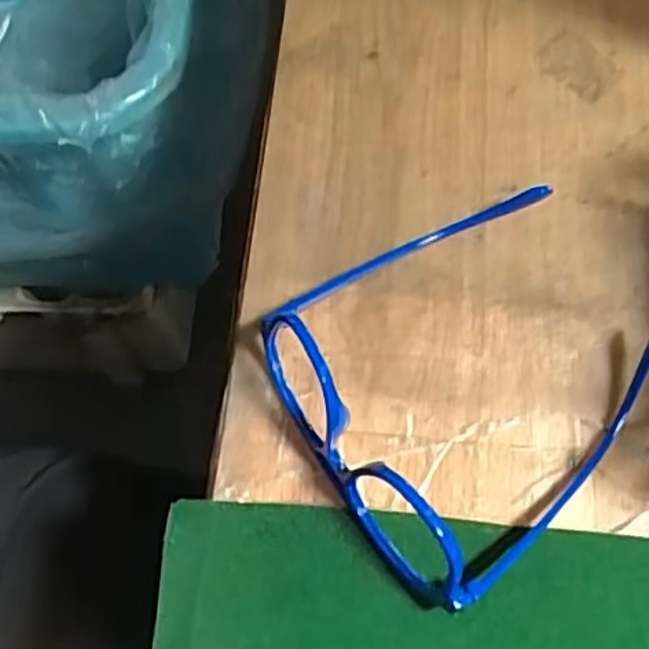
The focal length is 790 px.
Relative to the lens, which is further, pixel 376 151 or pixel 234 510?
pixel 376 151

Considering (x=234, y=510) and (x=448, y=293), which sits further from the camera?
(x=448, y=293)

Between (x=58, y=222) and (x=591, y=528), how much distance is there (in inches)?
19.51

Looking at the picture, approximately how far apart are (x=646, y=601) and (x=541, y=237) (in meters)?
0.146

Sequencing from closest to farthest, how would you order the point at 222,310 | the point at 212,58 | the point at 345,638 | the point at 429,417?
the point at 345,638, the point at 429,417, the point at 212,58, the point at 222,310

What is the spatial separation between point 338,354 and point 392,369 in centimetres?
2.3

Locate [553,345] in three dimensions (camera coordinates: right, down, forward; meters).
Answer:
(0.093, 0.009, 0.314)

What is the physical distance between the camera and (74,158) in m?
0.526

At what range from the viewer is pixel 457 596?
0.860 feet

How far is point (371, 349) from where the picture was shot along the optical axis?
0.316 metres

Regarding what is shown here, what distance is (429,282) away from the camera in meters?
0.328

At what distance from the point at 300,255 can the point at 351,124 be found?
7.2 cm

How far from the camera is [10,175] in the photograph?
0.596 meters

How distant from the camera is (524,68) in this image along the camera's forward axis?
1.203 ft

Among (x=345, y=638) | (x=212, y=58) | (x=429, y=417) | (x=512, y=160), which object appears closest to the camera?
(x=345, y=638)

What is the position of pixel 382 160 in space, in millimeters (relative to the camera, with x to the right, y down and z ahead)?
(26, -74, 351)

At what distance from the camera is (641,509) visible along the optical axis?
0.287m

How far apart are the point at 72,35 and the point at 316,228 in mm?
655

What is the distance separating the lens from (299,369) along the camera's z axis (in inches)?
12.68

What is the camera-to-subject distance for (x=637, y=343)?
0.311 metres

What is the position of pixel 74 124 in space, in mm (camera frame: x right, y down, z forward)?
(-158, -128, 503)

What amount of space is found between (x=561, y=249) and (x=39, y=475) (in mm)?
302

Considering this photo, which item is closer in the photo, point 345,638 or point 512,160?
point 345,638
